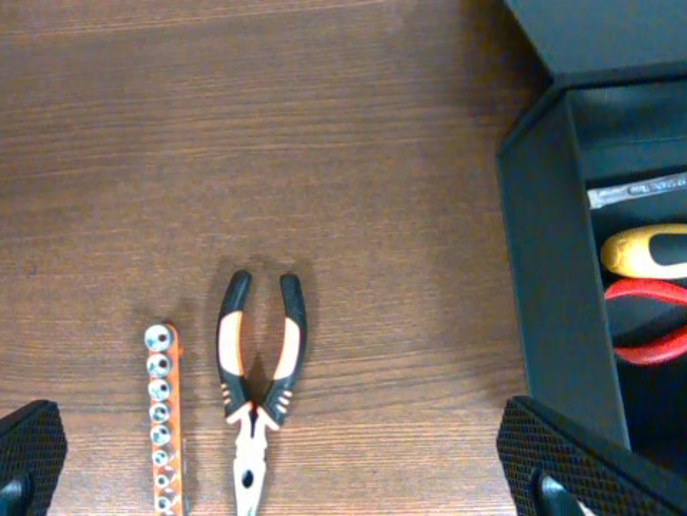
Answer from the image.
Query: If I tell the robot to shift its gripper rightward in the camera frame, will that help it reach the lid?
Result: yes
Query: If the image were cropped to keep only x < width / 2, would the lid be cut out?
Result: yes
